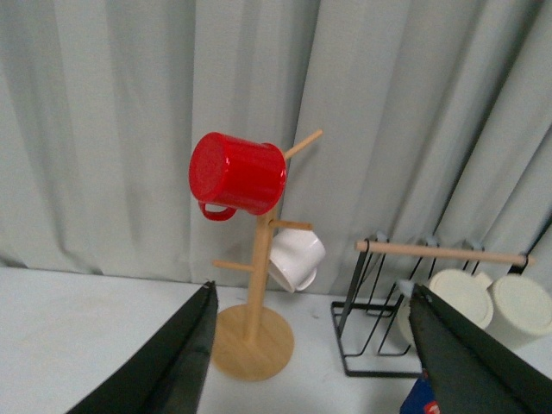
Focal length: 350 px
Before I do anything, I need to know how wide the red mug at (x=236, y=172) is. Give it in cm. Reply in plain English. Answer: For the red mug at (x=236, y=172), the width is 8.9 cm.
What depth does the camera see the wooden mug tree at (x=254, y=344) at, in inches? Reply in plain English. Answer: Measured from the camera, the wooden mug tree at (x=254, y=344) is 18.6 in away.
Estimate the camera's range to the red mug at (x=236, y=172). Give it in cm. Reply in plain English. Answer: The red mug at (x=236, y=172) appears at a camera distance of 29.7 cm.
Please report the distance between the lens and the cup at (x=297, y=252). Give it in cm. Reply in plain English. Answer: Along the camera's viewing axis, the cup at (x=297, y=252) is 42.7 cm out.
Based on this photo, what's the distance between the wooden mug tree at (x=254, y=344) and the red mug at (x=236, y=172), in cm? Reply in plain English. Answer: The vector from the wooden mug tree at (x=254, y=344) to the red mug at (x=236, y=172) has a length of 27.7 cm.
